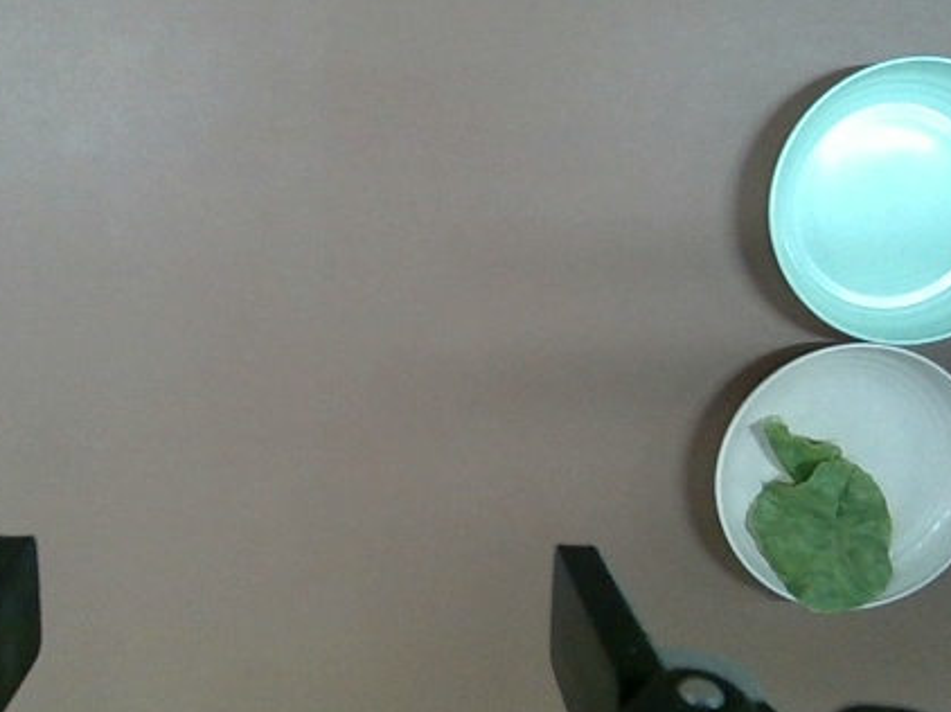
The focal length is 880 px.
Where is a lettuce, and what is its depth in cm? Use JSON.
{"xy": [823, 521], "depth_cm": 62.7}
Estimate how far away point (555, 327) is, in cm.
63.1
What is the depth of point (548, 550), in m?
0.651
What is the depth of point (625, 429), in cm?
64.0
